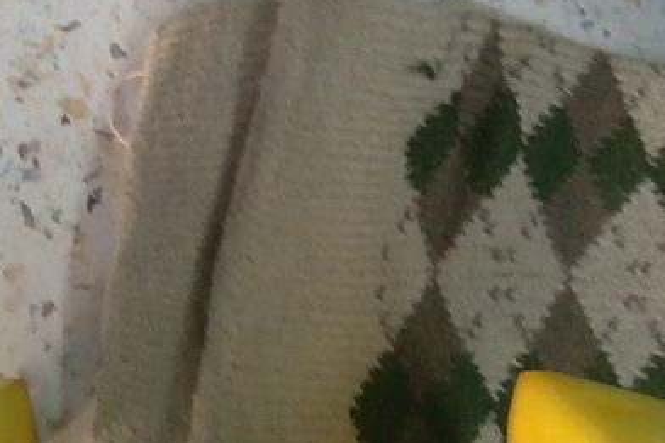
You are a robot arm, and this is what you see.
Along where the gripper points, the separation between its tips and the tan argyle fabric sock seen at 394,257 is 0.016 meters.
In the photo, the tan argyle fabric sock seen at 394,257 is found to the right of the gripper.
